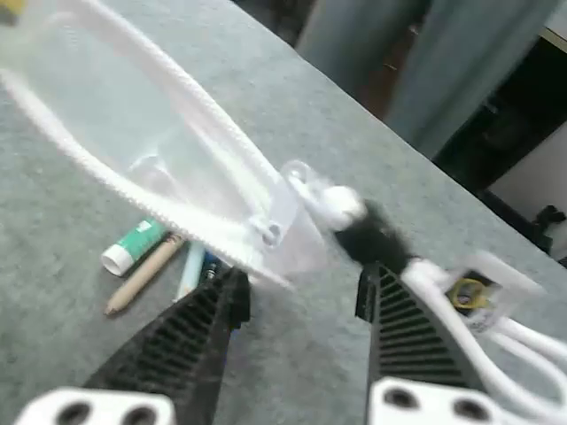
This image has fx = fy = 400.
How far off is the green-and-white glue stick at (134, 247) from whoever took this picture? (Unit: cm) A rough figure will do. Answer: 29
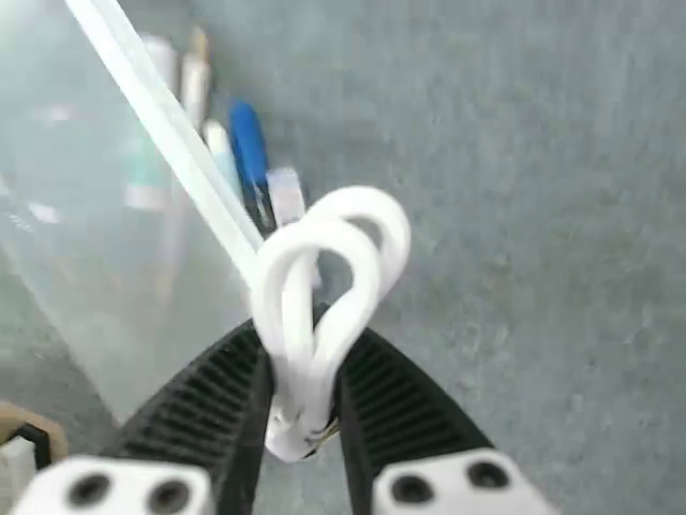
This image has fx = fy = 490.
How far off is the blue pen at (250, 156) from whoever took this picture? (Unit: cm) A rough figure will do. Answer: 25
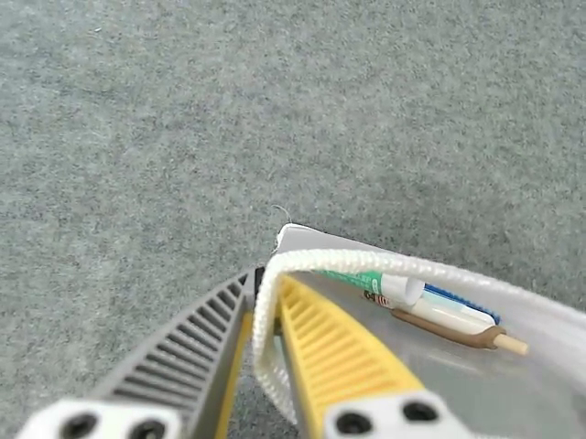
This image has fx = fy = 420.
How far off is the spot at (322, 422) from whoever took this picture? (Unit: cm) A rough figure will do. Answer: 7
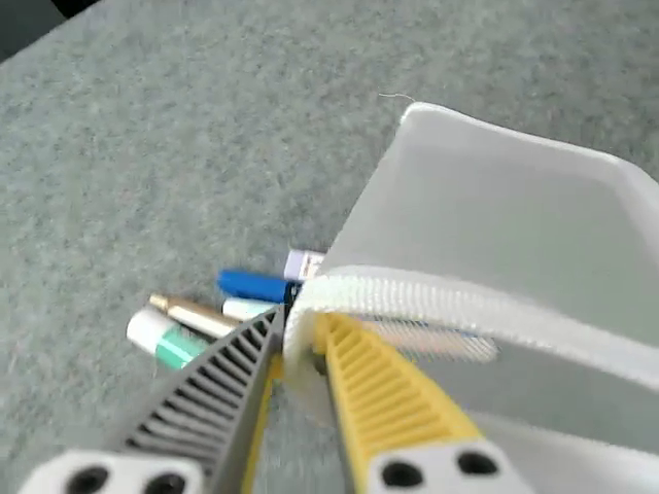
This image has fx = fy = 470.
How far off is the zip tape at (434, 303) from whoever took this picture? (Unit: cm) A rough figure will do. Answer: 9
